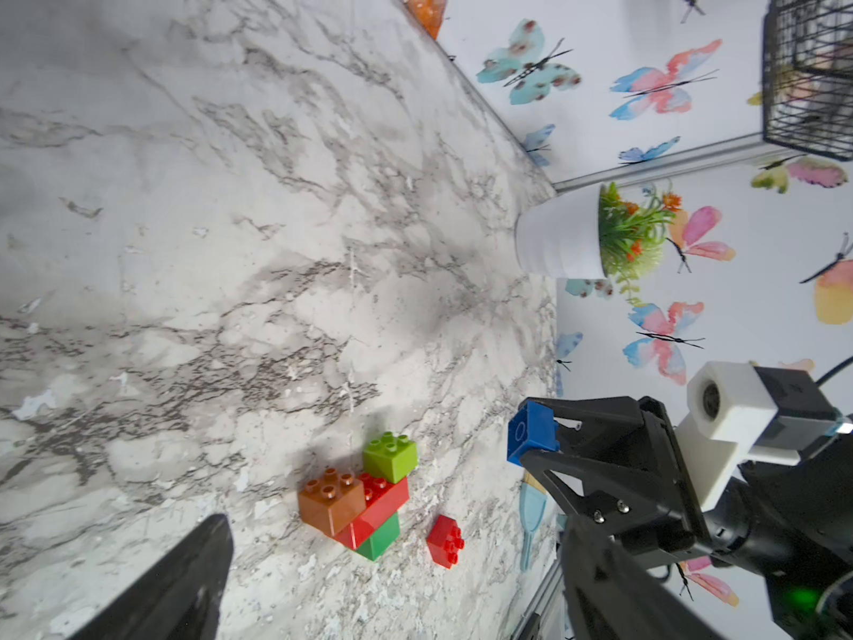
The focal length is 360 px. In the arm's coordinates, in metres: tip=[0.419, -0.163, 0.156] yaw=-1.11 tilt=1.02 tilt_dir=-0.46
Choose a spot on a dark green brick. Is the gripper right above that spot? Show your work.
Dark green brick: pixel (378, 540)
Spot straight below the gripper: (171, 446)
Offset right in the image ≈ 0.126 m
Offset up in the image ≈ -0.079 m
Image right, in the arm's axes = (cos(yaw), sin(yaw)) = (cos(-1.11), sin(-1.11)) = (0.445, -0.896)
Image up, in the arm's axes = (-sin(yaw), cos(yaw)) = (0.896, 0.445)
Move = offset right × image right + offset up × image up = 0.126 × (0.445, -0.896) + (-0.079) × (0.896, 0.445) = (-0.015, -0.148) m
Goal = tip + move = (0.419, -0.163) + (-0.015, -0.148) = (0.404, -0.311) m
Distance to move = √((-0.015)² + (-0.148)²) = 0.149 m
Lined up (within 0.02 m)? 0.149 ≥ 0.02, so no
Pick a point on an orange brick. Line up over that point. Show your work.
Orange brick: pixel (330, 501)
Spot straight below the gripper: (171, 446)
Offset right in the image ≈ 0.082 m
Offset up in the image ≈ -0.043 m
Image right, in the arm's axes = (cos(yaw), sin(yaw)) = (cos(-1.11), sin(-1.11)) = (0.445, -0.896)
Image up, in the arm's axes = (-sin(yaw), cos(yaw)) = (0.896, 0.445)
Move = offset right × image right + offset up × image up = 0.082 × (0.445, -0.896) + (-0.043) × (0.896, 0.445) = (-0.002, -0.093) m
Goal = tip + move = (0.419, -0.163) + (-0.002, -0.093) = (0.417, -0.256) m
Distance to move = √((-0.002)² + (-0.093)²) = 0.093 m
Lined up already (within 0.02 m)? 0.093 ≥ 0.02, so no
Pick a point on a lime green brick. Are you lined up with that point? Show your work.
Lime green brick: pixel (390, 455)
Spot straight below the gripper: (171, 446)
Offset right in the image ≈ 0.141 m
Offset up in the image ≈ -0.028 m
Image right, in the arm's axes = (cos(yaw), sin(yaw)) = (cos(-1.11), sin(-1.11)) = (0.445, -0.896)
Image up, in the arm's axes = (-sin(yaw), cos(yaw)) = (0.896, 0.445)
Move = offset right × image right + offset up × image up = 0.141 × (0.445, -0.896) + (-0.028) × (0.896, 0.445) = (0.038, -0.139) m
Goal = tip + move = (0.419, -0.163) + (0.038, -0.139) = (0.457, -0.302) m
Distance to move = √(0.038² + (-0.139)²) = 0.144 m
Lined up (within 0.02 m)? 0.144 ≥ 0.02, so no
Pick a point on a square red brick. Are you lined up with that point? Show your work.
Square red brick: pixel (446, 540)
Spot straight below the gripper: (171, 446)
Offset right in the image ≈ 0.248 m
Offset up in the image ≈ -0.129 m
Image right, in the arm's axes = (cos(yaw), sin(yaw)) = (cos(-1.11), sin(-1.11)) = (0.445, -0.896)
Image up, in the arm's axes = (-sin(yaw), cos(yaw)) = (0.896, 0.445)
Move = offset right × image right + offset up × image up = 0.248 × (0.445, -0.896) + (-0.129) × (0.896, 0.445) = (-0.005, -0.280) m
Goal = tip + move = (0.419, -0.163) + (-0.005, -0.280) = (0.414, -0.443) m
Distance to move = √((-0.005)² + (-0.280)²) = 0.280 m
Lined up (within 0.02 m)? 0.280 ≥ 0.02, so no
